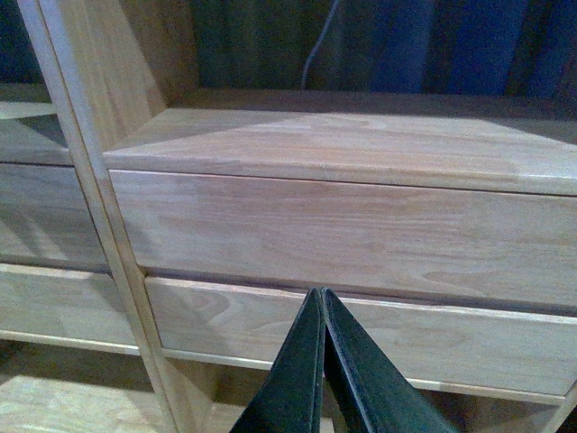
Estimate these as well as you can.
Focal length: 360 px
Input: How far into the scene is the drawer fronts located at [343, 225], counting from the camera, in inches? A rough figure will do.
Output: 14 in
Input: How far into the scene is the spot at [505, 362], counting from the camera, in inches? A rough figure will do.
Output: 18 in
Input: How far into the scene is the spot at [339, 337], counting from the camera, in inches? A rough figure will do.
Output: 3 in
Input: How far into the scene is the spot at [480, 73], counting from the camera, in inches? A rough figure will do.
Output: 24 in
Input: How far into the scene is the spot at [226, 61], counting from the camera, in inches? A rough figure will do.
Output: 26 in
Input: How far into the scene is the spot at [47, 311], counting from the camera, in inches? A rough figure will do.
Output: 21 in
